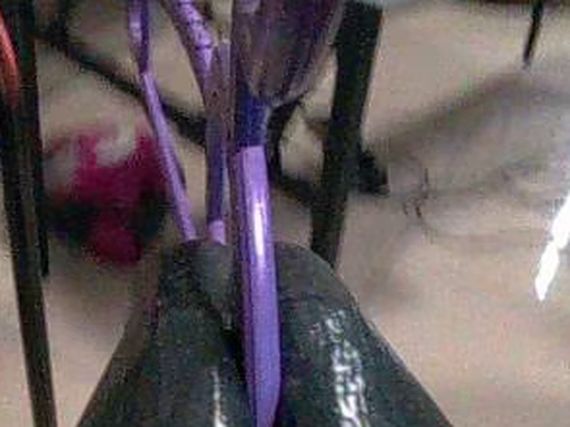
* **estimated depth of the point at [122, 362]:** 7.1 centimetres
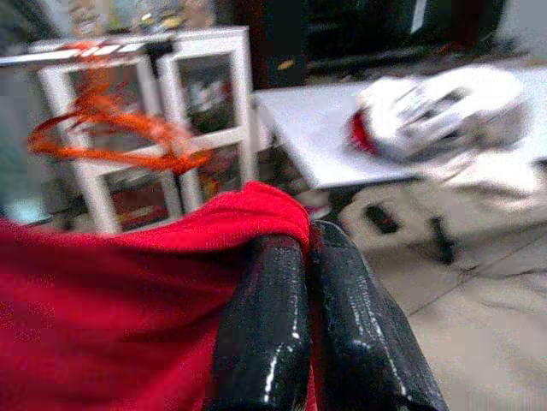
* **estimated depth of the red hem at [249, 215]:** 8.7 centimetres
